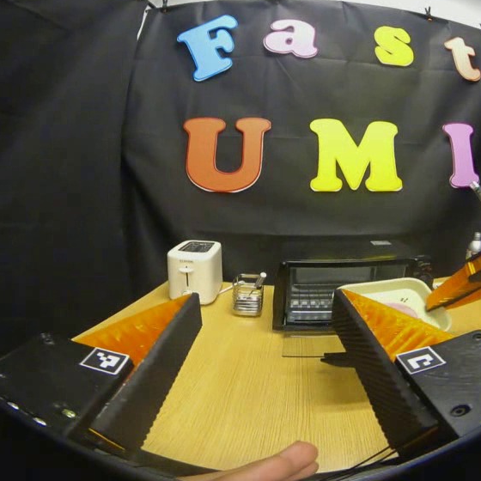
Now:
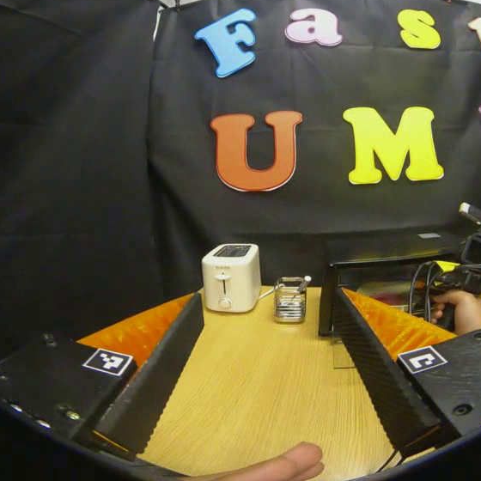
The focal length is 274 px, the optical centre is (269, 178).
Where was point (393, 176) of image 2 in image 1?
[353, 186]
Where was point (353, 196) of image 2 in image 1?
[313, 202]
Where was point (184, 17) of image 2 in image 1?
[169, 19]
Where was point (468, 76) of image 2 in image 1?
[437, 94]
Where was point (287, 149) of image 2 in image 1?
[254, 155]
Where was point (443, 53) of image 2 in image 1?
[414, 71]
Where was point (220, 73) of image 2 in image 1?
[197, 77]
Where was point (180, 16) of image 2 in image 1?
[166, 18]
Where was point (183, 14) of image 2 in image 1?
[168, 15]
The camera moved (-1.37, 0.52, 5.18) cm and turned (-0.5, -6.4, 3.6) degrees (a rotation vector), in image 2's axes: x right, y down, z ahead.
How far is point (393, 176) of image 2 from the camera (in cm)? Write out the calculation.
Match in image 1: (353, 186)
Lens distortion: too large to triangulate
Depth ≈ 83.1 cm
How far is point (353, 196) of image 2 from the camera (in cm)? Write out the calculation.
Match in image 1: (313, 202)
Lens distortion: small
Without the rotation = (313, 202) rotated by (0.5, 6.4, -3.6) degrees = (346, 196)
Disparity in x = 346 − 353 = -7 px, too small to triangulate
Depth ≈ 83.9 cm
